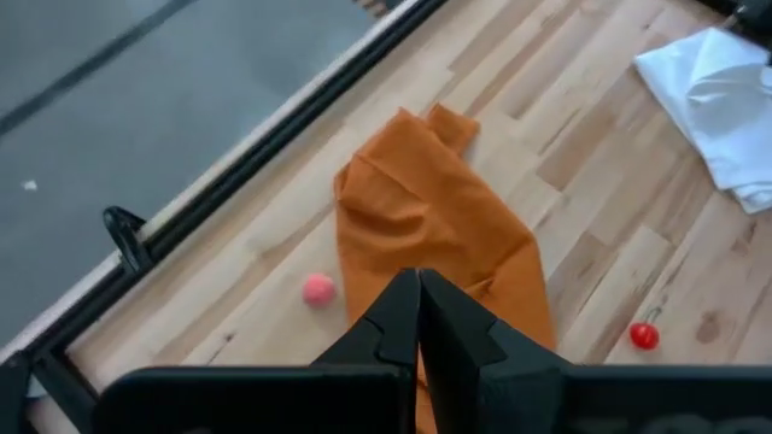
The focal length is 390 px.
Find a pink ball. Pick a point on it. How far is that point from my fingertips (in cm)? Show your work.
Where the fingertips would meet: pixel (425, 288), depth ≈ 11.0 cm
Pink ball: pixel (317, 289), depth ≈ 39.4 cm
Forward = object depth − fingertip depth = 39.4 − 11.0 = 28.4 cm
Right of the fingertips ≈ -8.2 cm
Down from the fingertips ≈ 5.1 cm
Distance = √(forward² + right² + down²) = √(28.4² + (-8.2)² + 5.1²) = 30.0 cm
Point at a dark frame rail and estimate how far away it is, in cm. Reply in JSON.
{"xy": [243, 181], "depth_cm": 44.9}
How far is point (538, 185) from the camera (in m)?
0.448
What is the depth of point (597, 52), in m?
0.514
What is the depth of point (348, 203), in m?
0.414
